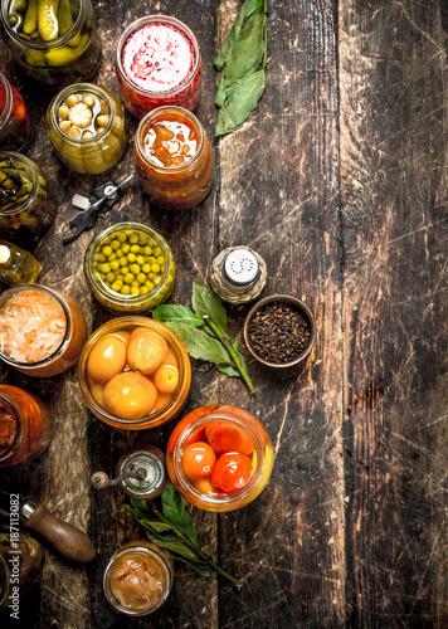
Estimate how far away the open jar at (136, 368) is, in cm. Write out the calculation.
Endpoints: (134, 316), (134, 430)
Real size ≈ 10.8 cm
Size in the image = 430 - 316 = 114 px
Focal length ≈ 890 px
Depth = focal length * real size / size in the image = 890 * 10.8 / 114 = 84.3 cm
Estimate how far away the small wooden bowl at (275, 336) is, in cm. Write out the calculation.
Endpoints: (279, 294), (279, 368)
Real size ≈ 7.5 cm
Size in the image = 368 - 294 = 74 px
Depth = focal length * real size / size in the image = 890 * 7.5 / 74 = 90.2 cm
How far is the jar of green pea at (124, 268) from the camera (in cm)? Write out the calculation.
Endpoints: (128, 221), (128, 313)
Real size ≈ 9.1 cm
Size in the image = 313 - 221 = 92 px
Depth = focal length * real size / size in the image = 890 * 9.1 / 92 = 88.0 cm
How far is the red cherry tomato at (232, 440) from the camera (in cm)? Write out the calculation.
Endpoints: (205, 437), (251, 438)
Real size ≈ 4.3 cm
Size in the image = sqrt((251 - 205)^2 + (438 - 437)^2) = 46 px
Depth = focal length * real size / size in the image = 890 * 4.3 / 46 = 83.2 cm
